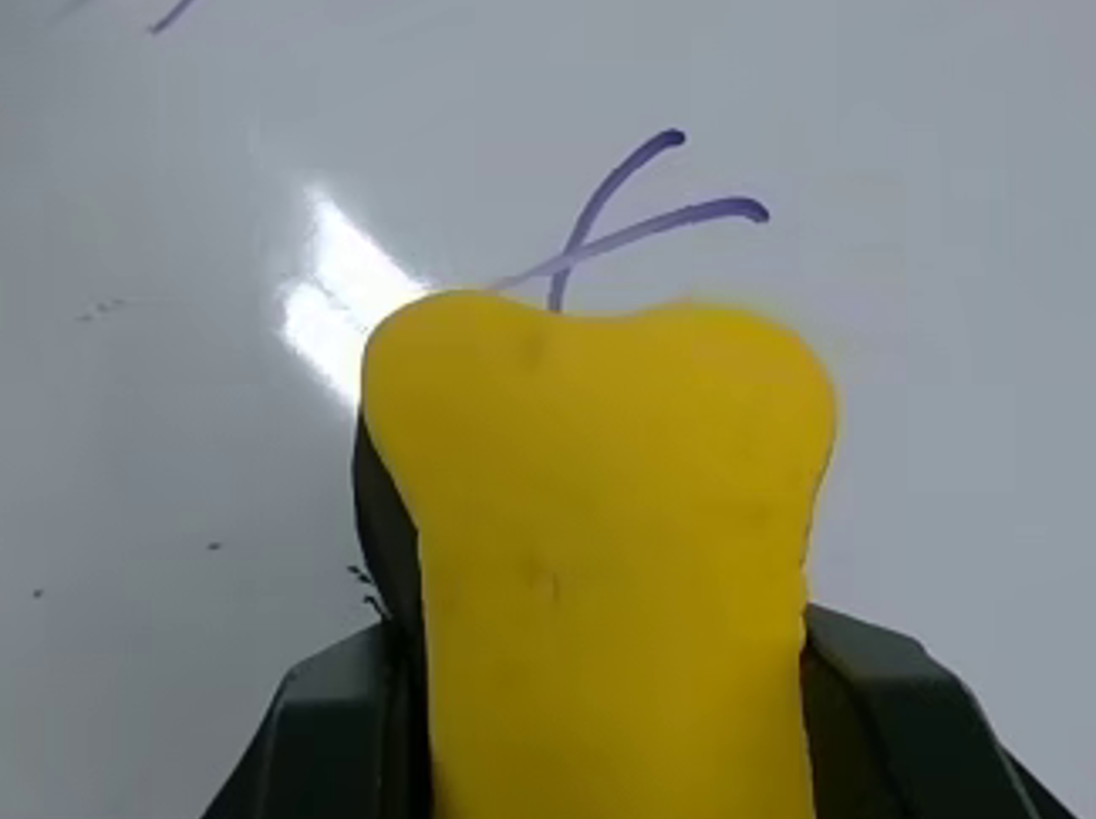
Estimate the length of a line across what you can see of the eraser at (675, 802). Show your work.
Real span ≈ 2.4 cm
Edges: (432, 812), (809, 798)
Span in pixels = √((809 - 432)² + (812 - 798)²) = 377 px
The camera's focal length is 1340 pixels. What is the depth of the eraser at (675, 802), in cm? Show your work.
Depth = focal length × real span / span in pixels = 1340 × 2.4 / 377 = 8.5 cm
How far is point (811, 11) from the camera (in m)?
0.170
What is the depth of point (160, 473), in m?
0.167
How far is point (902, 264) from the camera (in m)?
0.160
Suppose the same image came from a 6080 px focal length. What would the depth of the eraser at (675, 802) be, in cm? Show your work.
Depth = focal length × real span / span in pixels = 6080 × 2.4 / 377 = 38.7 cm
